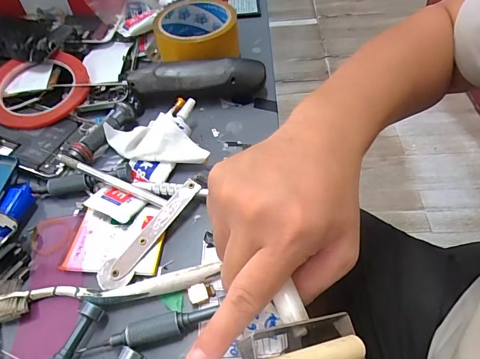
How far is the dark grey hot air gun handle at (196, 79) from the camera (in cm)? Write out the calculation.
Edge pixels: (126, 77), (266, 77)
True size across the view ≈ 14.9 cm
Size in the image = 266 - 126 = 140 px
Focal length ≈ 360 px
Distance from the camera = focal length × true size / size in the image = 360 × 14.9 / 140 = 38.3 cm
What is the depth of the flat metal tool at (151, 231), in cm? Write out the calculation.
Edge pixels: (200, 185), (100, 287)
True size across the view ≈ 11.5 cm
Size in the image = √((200 - 100)² + (287 - 185)²) = 143 px
Distance from the camera = focal length × true size / size in the image = 360 × 11.5 / 143 = 29.0 cm
